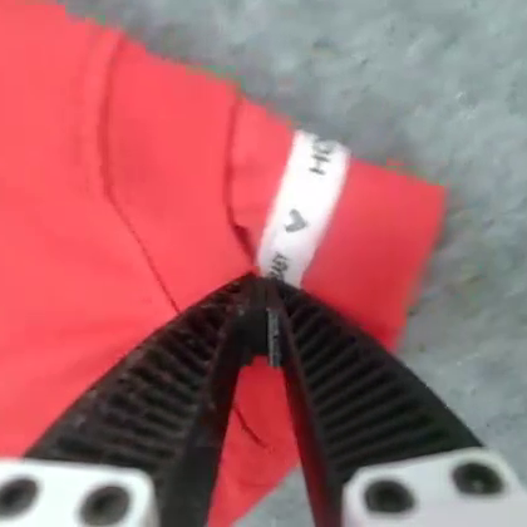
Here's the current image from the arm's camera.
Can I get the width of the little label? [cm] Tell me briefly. It measures about 1.2 cm.
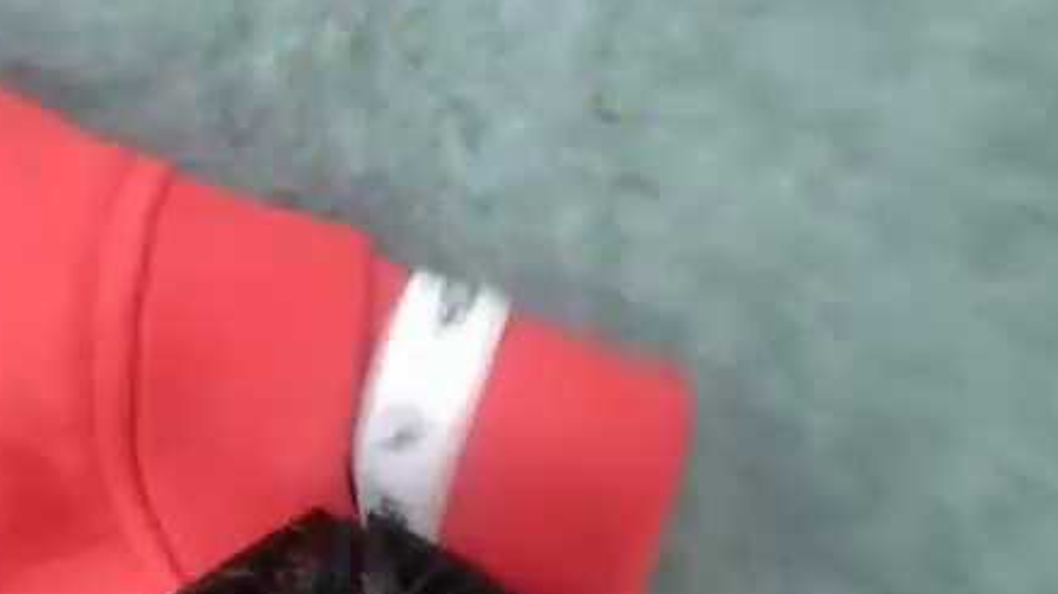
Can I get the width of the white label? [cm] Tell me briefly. It measures about 1.2 cm.
